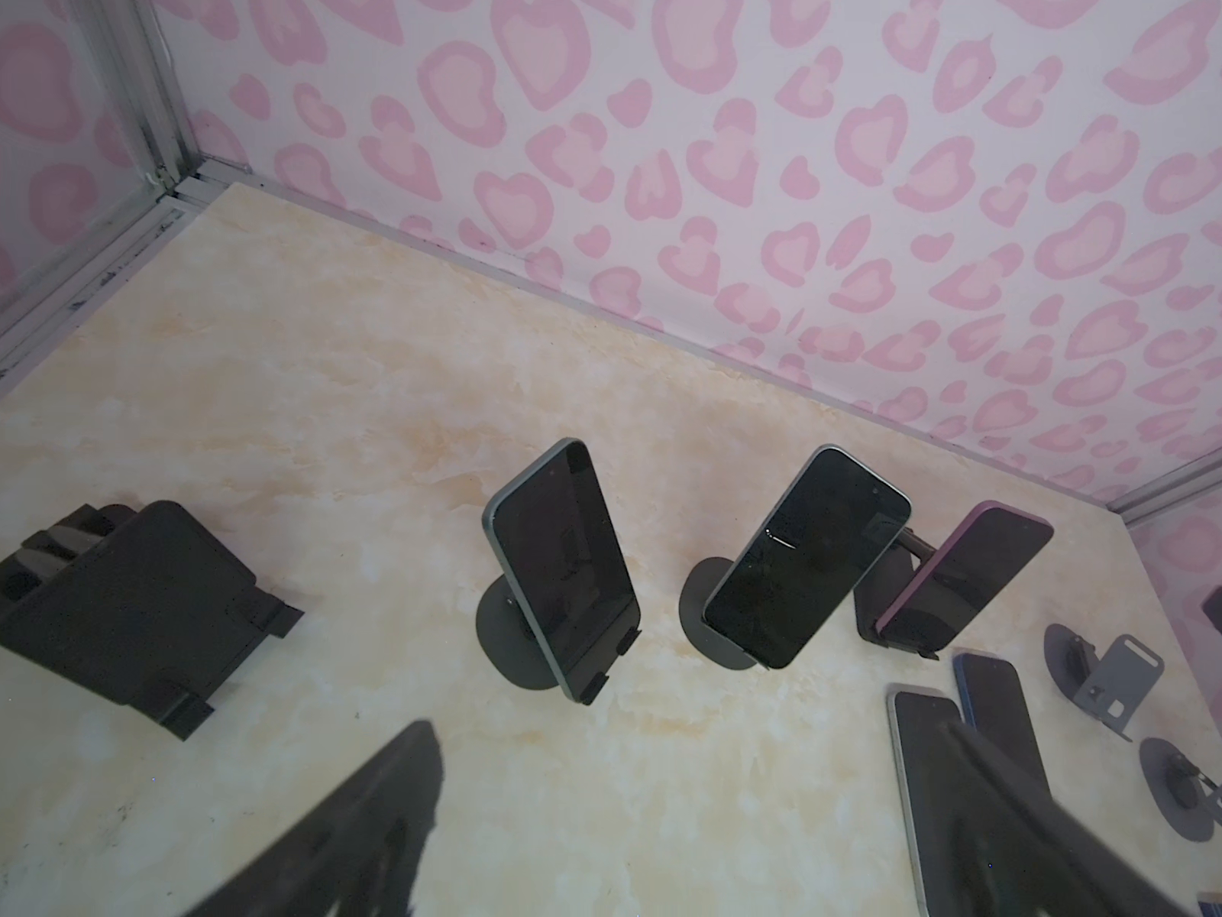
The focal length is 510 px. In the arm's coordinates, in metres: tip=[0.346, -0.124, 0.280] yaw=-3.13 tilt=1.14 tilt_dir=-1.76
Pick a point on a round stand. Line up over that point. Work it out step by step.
Round stand: pixel (505, 638)
Where the gripper would land: (495, 828)
Error right in the image: about -0.014 m
Error up in the image: about 0.099 m
Image right, in the arm's axes = (cos(yaw), sin(yaw)) = (cos(-3.13), sin(-3.13)) = (-1.000, -0.012)
Image up, in the arm's axes = (-sin(yaw), cos(yaw)) = (0.012, -1.000)
Move = error right * image right + error up * image up = -0.014 * (-1.000, -0.012) + 0.099 * (0.012, -1.000) = (0.015, -0.099) m
Target = tip + move = (0.346, -0.124) + (0.015, -0.099) = (0.361, -0.223) m
Distance to move = sqrt(0.015^2 + (-0.099)^2) = 0.100 m
Lined up before the move (within 0.02 m)? 0.100 >= 0.02, so no
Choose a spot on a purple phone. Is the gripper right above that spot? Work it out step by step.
Purple phone: pixel (1000, 536)
Where the gripper would land: (495, 828)
Error right in the image: about 0.314 m
Error up in the image: about 0.164 m
Image right, in the arm's axes = (cos(yaw), sin(yaw)) = (cos(-3.13), sin(-3.13)) = (-1.000, -0.012)
Image up, in the arm's axes = (-sin(yaw), cos(yaw)) = (0.012, -1.000)
Move = error right * image right + error up * image up = 0.314 * (-1.000, -0.012) + 0.164 * (0.012, -1.000) = (-0.312, -0.168) m
Target = tip + move = (0.346, -0.124) + (-0.312, -0.168) = (0.034, -0.292) m
Distance to move = sqrt((-0.312)^2 + (-0.168)^2) = 0.354 m
Lined up (within 0.02 m)? 0.354 >= 0.02, so no
